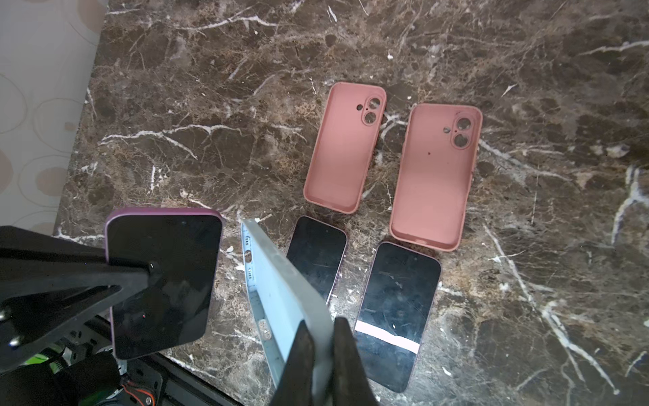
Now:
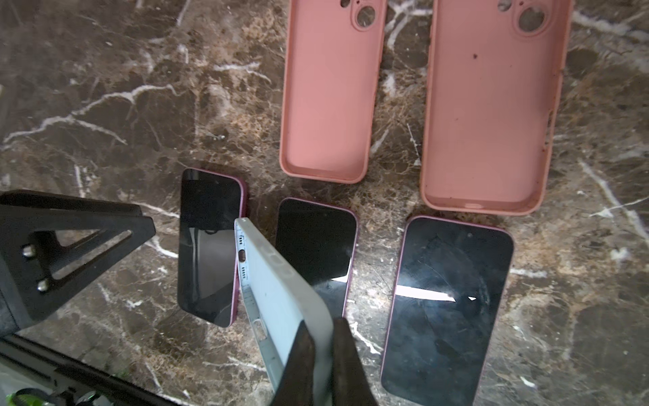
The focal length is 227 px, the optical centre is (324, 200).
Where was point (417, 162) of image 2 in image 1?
[389, 208]
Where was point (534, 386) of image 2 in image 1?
[451, 375]
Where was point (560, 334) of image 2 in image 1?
[469, 337]
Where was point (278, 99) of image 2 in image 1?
[309, 152]
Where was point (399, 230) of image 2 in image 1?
[373, 250]
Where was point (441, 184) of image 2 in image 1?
[402, 224]
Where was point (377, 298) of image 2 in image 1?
[353, 296]
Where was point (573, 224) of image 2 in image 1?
[479, 263]
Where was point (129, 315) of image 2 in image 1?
hidden
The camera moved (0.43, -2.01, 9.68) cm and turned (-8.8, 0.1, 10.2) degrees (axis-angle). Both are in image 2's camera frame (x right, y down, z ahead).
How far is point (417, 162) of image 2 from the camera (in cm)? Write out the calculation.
Same point in image 1: (389, 208)
Lens distortion: small
Corrected for the turn = (389, 208) rotated by (8.8, -0.1, -10.2) degrees = (387, 161)
Parallax in x = 387 - 417 = -30 px
Pixels from centre = 387 - 324 = 63 px
Depth = (focal length * move right - pixels from centre * move ahead) / parallax = (227 * 0.43 - 63 * 9.68) / (-30) = (97.61 - 609.84) / (-30) = -512.23 / (-30) = 17.1 cm
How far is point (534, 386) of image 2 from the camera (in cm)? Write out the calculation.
Same point in image 1: (451, 375)
Lens distortion: small, but non-square pixels can throw off triangulation
Estimated depth ≈ 16.8 cm
